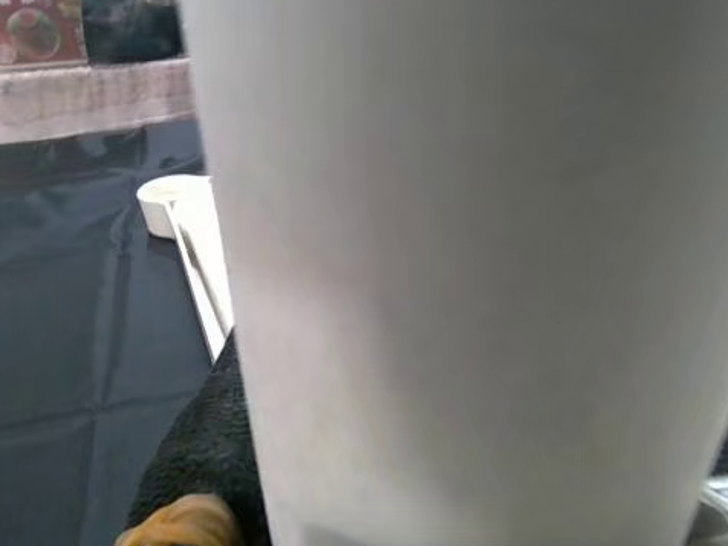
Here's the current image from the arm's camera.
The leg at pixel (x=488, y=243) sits 5 cm from the camera.
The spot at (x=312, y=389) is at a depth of 6 cm.
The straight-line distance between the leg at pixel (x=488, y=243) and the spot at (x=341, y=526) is 4 cm.
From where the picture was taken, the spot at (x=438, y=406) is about 5 cm away.
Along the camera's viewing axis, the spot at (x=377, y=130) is 5 cm out.
